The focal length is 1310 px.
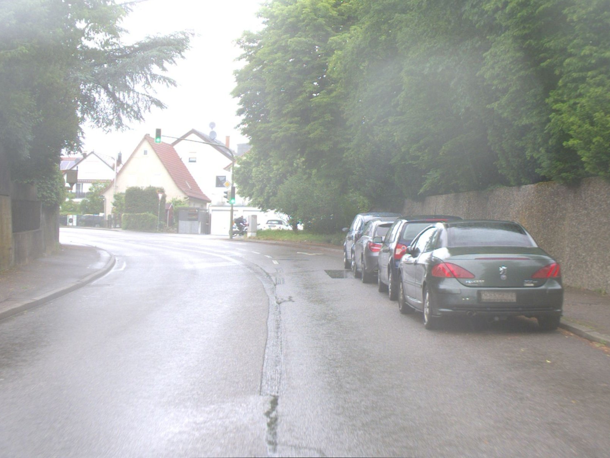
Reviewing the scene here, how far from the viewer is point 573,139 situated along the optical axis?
83.5ft

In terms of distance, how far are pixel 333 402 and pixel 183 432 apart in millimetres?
1928

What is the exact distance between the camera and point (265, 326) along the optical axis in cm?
1750

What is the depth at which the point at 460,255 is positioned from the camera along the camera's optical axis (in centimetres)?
1639

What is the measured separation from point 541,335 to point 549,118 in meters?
10.1

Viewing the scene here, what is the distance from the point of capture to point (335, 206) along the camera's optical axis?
74954 mm

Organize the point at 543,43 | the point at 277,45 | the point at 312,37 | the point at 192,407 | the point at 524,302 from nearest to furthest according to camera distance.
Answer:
the point at 192,407 < the point at 524,302 < the point at 543,43 < the point at 312,37 < the point at 277,45

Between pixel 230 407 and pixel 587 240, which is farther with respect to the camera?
pixel 587 240

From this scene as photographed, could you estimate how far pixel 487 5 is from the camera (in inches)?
1221

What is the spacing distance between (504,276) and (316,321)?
335cm

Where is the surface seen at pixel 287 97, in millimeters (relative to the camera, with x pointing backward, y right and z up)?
(-62400, -841, 6227)

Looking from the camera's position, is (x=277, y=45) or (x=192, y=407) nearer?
(x=192, y=407)

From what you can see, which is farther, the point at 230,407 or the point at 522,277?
the point at 522,277

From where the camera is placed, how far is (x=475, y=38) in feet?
122

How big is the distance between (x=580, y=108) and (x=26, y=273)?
1261 centimetres

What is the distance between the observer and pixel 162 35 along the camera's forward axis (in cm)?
5453

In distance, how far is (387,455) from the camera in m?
8.30

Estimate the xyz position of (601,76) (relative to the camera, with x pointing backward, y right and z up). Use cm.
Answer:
(-2278, 516, 264)

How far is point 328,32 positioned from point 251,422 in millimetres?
53299

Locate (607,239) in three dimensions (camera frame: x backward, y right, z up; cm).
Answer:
(-2464, 569, -20)

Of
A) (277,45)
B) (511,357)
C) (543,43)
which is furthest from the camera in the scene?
(277,45)

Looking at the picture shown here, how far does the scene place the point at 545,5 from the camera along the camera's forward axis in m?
24.8

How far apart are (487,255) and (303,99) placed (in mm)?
46653
